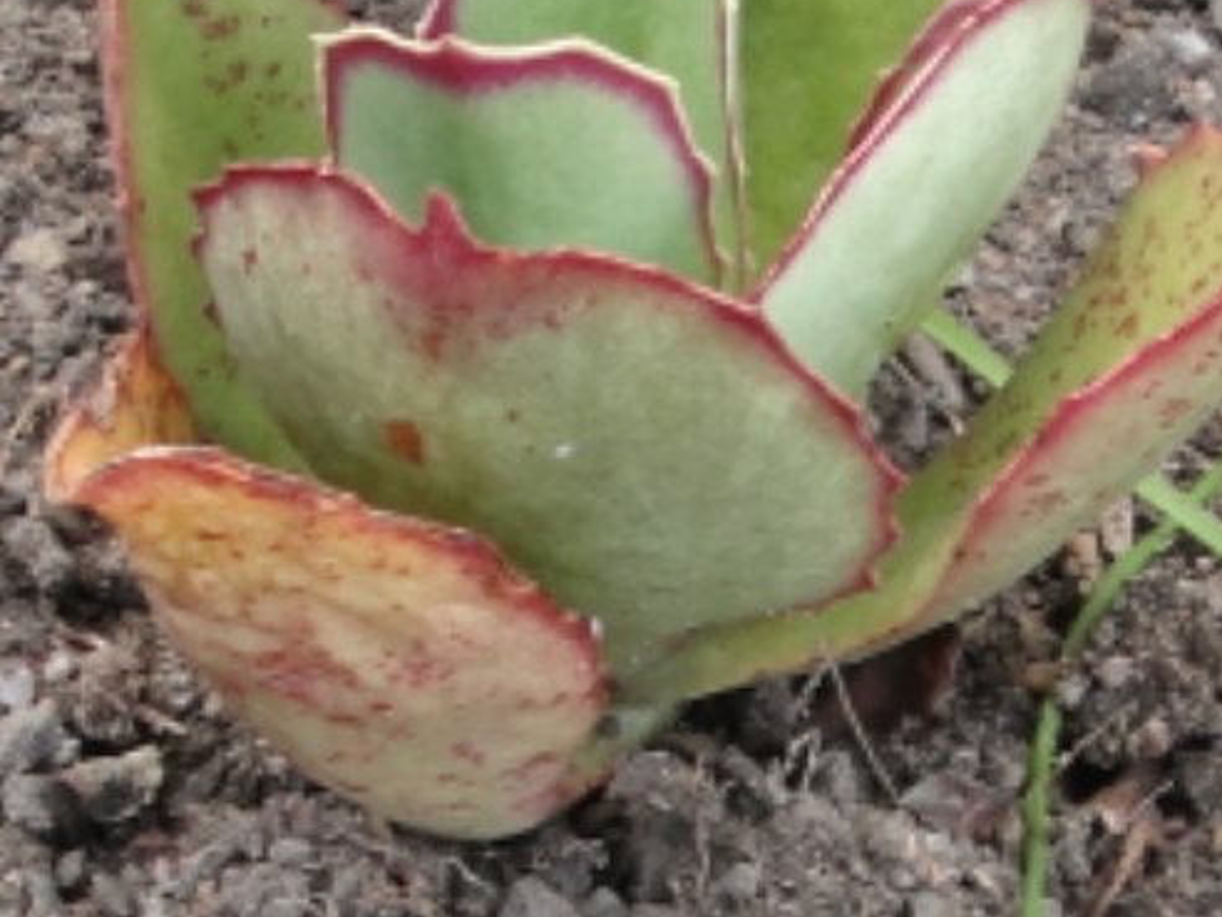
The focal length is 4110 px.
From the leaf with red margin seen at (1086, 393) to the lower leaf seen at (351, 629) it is 3 inches.
